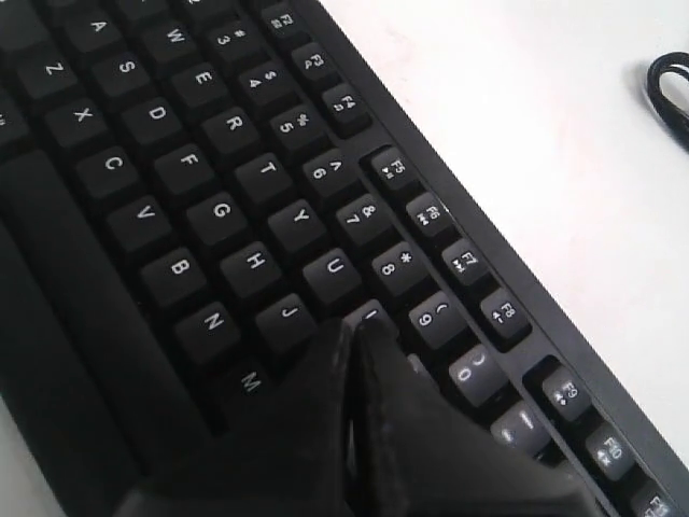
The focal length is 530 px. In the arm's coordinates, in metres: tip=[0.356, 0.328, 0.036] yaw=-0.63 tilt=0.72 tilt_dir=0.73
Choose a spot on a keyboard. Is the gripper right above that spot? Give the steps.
Keyboard: pixel (219, 187)
Spot straight below the gripper: (328, 392)
Gap right in the picture: about -0.034 m
Gap up in the picture: about 0.059 m
Picture right, in the arm's axes = (cos(yaw), sin(yaw)) = (cos(-0.63), sin(-0.63)) = (0.808, -0.589)
Picture up, in the arm's axes = (-sin(yaw), cos(yaw)) = (0.589, 0.808)
Move = gap right * picture right + gap up * picture up = -0.034 * (0.808, -0.589) + 0.059 * (0.589, 0.808) = (0.007, 0.068) m
Target = tip + move = (0.356, 0.328) + (0.007, 0.068) = (0.363, 0.396) m
Length of the move = sqrt(0.007^2 + 0.068^2) = 0.068 m
Lined up (within 0.02 m)? 0.068 >= 0.02, so no
